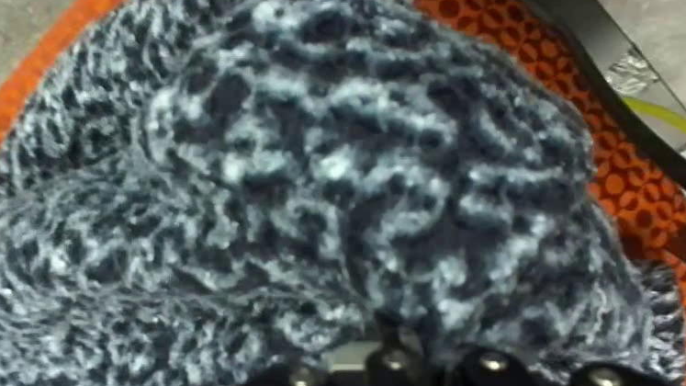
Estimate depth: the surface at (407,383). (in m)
0.116 m or so.
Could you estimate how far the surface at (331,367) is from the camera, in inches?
Its depth is about 5.1 in.
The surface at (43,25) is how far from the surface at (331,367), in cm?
91.0 cm or so.
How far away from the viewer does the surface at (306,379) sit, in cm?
Around 11.7 cm.
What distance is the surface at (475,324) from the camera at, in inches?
Estimated at 5.3 in.
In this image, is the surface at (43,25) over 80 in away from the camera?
No.
